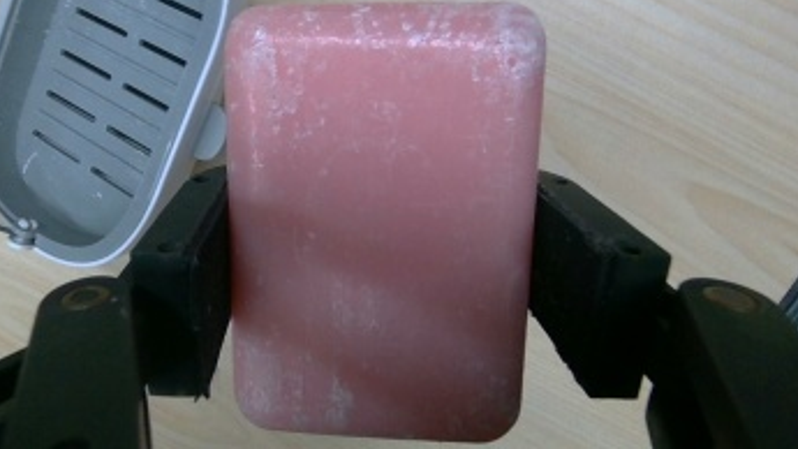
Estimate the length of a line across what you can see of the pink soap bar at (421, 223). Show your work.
Actual span ~ 4.8 cm
Opposite edges: (232, 223), (530, 223)
Span in the image = 530 - 232 = 298 px
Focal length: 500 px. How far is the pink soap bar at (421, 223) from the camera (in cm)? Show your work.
Depth = focal length * actual span / span in the image = 500 * 4.8 / 298 = 8.1 cm
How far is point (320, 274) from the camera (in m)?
0.08
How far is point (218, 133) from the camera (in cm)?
17.0
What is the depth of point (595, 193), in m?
0.20
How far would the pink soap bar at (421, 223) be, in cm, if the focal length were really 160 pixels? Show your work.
Depth = focal length * actual span / span in the image = 160 * 4.8 / 298 = 2.6 cm
